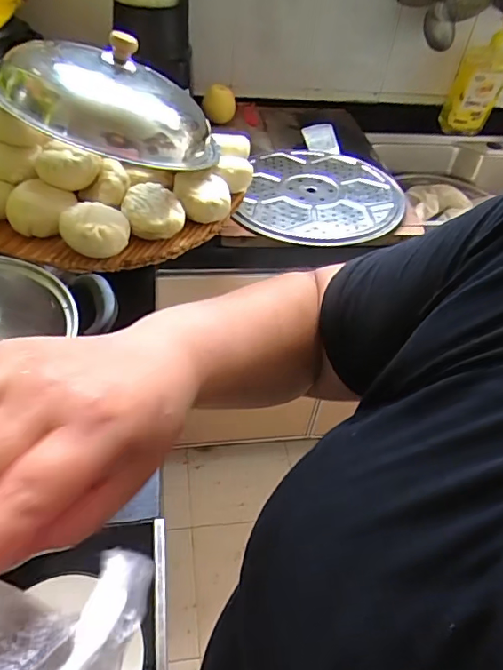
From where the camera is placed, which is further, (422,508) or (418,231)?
(418,231)

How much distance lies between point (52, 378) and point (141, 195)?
533mm

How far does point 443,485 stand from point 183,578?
3.895ft

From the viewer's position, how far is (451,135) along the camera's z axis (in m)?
1.323

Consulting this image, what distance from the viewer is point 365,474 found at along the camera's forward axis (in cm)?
23.7

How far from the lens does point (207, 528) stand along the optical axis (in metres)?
1.332

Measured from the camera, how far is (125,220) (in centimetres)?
63.8

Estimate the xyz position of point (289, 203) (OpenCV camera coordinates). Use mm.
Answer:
(70, -245, 942)

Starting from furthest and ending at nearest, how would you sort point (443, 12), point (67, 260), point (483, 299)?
1. point (443, 12)
2. point (67, 260)
3. point (483, 299)

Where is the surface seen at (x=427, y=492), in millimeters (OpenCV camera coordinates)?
(74, 66, 213)

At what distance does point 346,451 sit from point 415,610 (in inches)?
3.28

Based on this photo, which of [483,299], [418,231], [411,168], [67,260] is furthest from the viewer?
[411,168]

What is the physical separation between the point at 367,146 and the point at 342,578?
1.241 m

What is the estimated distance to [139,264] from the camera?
661mm

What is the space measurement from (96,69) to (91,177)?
0.440 ft

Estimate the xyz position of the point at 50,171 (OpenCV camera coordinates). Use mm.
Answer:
(-253, -205, 638)

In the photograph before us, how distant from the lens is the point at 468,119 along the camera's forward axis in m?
1.302

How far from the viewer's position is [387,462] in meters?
0.234

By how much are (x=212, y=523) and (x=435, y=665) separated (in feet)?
4.062

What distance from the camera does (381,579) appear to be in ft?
0.674

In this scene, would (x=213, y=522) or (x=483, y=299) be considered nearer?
(x=483, y=299)

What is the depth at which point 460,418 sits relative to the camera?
0.223 m

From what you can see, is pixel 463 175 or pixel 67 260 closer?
pixel 67 260
